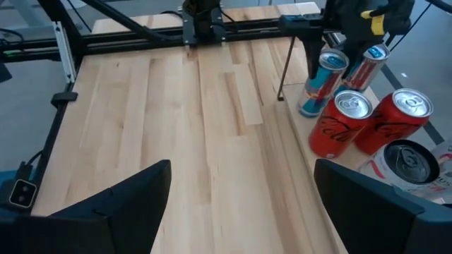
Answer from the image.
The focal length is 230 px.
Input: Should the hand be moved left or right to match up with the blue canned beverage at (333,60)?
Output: right
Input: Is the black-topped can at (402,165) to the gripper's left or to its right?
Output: right
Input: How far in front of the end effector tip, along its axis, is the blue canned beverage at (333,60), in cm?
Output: 29.4
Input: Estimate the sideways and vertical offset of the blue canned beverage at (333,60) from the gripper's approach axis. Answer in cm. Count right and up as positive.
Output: (17.0, 3.0)
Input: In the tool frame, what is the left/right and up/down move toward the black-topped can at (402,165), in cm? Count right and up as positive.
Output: (18.3, -6.8)
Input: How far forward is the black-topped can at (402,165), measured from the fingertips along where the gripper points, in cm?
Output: 11.9
